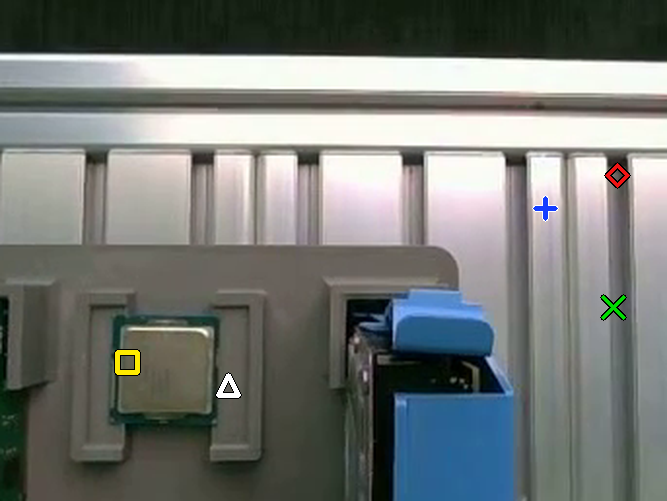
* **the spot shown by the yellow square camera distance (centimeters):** 26.7
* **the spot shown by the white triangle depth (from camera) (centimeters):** 27.0
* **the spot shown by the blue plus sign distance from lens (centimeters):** 29.1
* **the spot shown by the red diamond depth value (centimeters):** 29.6
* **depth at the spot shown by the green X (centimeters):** 29.1
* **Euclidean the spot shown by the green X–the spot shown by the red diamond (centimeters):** 5.2
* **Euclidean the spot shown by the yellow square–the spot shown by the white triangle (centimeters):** 3.5
